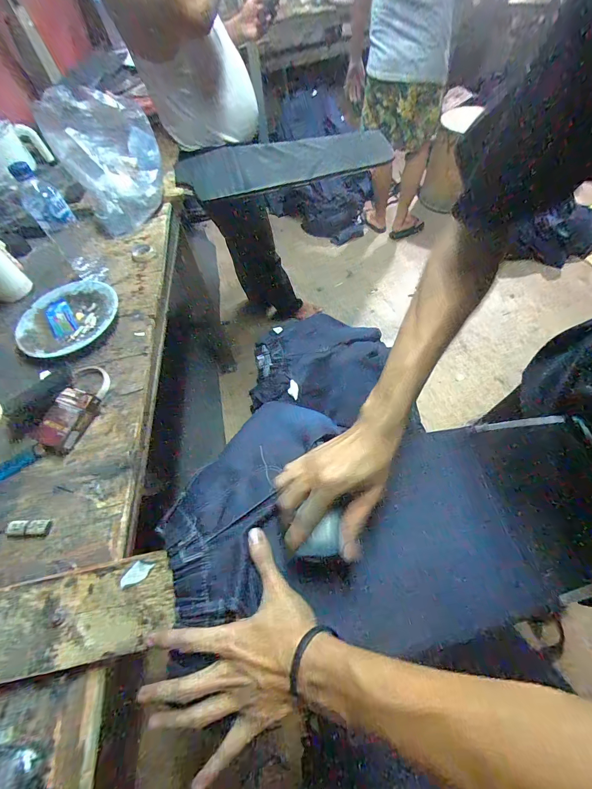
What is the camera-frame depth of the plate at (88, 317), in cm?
63.5
